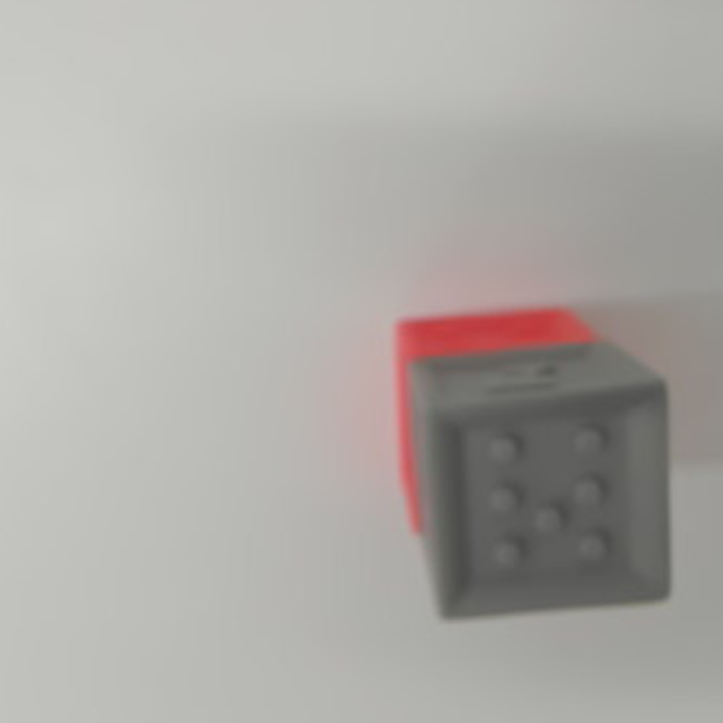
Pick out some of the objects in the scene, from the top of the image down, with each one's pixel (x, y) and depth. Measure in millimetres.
red block: [418, 339]; 324 mm
gray block: [543, 473]; 259 mm

